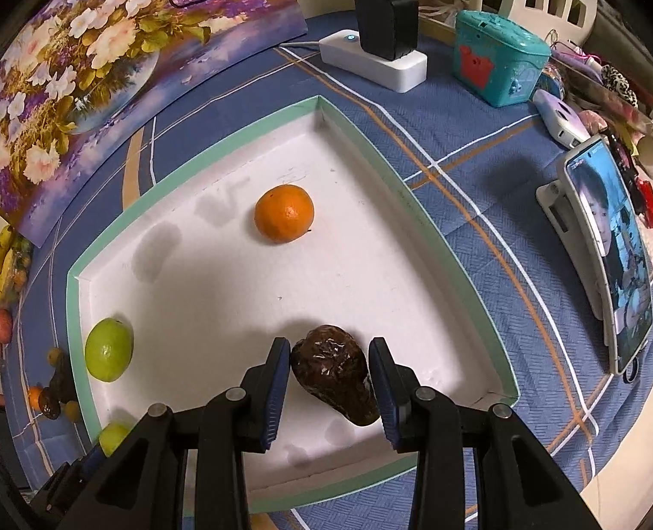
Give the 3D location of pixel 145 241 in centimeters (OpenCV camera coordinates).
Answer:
(-15.5, -2.2, 18.7)

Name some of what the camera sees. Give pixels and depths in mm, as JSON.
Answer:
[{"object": "wrinkled dark brown fruit", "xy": [334, 371], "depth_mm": 106}]

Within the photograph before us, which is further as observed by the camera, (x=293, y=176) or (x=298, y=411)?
(x=293, y=176)

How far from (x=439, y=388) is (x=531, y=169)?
0.18 metres

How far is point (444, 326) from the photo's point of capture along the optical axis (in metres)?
0.13

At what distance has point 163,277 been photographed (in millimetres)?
172

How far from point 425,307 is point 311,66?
27.2 centimetres

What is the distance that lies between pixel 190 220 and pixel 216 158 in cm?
5.2

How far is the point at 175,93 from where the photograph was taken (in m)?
0.26

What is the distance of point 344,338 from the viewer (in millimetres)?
113

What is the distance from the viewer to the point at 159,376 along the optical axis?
148 mm

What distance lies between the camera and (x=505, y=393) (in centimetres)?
9.7

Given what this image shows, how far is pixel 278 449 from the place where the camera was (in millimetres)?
123

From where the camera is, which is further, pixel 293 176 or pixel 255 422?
pixel 293 176

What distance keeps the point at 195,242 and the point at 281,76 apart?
20.5 centimetres

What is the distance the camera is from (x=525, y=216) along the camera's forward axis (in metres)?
0.14

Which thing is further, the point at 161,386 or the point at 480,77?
the point at 480,77

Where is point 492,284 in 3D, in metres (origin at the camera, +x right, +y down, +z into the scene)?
(0.099, 0.010, 0.135)
